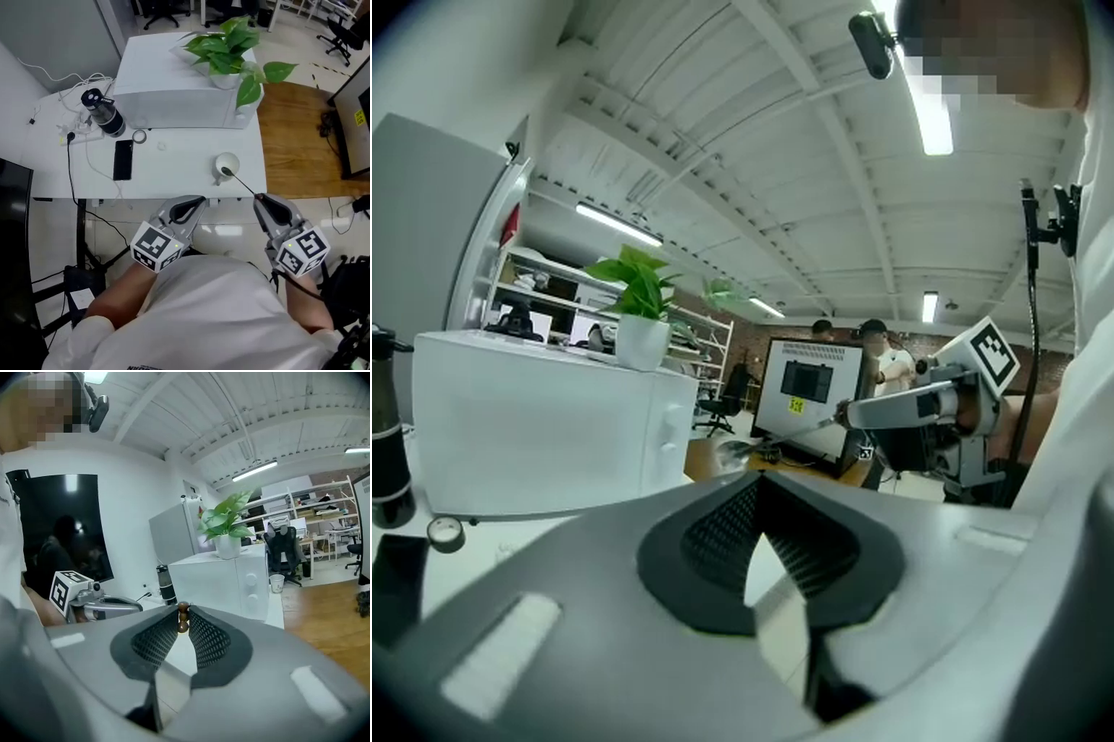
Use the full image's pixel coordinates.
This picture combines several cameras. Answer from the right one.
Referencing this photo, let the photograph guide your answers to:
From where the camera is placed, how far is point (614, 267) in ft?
0.989

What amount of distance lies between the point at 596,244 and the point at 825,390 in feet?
14.289

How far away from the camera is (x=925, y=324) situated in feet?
11.641

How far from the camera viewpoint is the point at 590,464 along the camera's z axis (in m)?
0.294

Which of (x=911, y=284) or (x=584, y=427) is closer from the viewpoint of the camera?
(x=584, y=427)

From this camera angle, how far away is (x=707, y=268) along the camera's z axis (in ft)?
13.018

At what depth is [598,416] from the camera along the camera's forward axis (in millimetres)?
300

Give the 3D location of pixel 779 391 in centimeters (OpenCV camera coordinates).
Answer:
(15.4, 8.8, 89.9)

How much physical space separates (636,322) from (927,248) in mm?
3328

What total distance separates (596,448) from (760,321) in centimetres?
479.5

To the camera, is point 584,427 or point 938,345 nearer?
point 584,427

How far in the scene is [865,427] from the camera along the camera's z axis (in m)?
0.177

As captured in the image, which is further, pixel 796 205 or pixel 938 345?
pixel 938 345

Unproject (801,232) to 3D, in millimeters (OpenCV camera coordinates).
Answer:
(769, -1855, 2569)

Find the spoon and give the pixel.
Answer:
(783, 434)

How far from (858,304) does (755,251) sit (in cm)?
242.9

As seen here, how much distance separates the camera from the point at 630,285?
1.001ft

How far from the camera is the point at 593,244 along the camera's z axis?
3.108 meters
